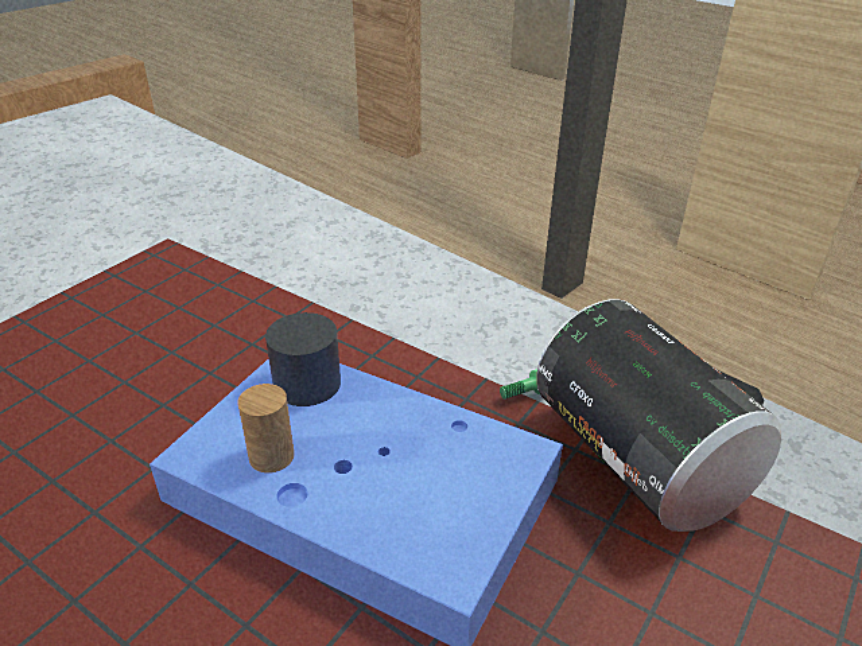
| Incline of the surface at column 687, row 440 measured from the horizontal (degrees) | 40 |
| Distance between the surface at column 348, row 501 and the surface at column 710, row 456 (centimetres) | 17 |
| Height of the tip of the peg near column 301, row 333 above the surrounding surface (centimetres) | 4 |
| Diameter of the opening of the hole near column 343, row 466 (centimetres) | 1 |
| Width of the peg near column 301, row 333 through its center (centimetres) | 4 |
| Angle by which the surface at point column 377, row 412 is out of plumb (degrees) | 90 |
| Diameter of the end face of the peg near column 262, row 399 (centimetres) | 2 |
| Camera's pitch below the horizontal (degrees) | 36 |
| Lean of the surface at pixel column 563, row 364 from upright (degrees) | 27 |
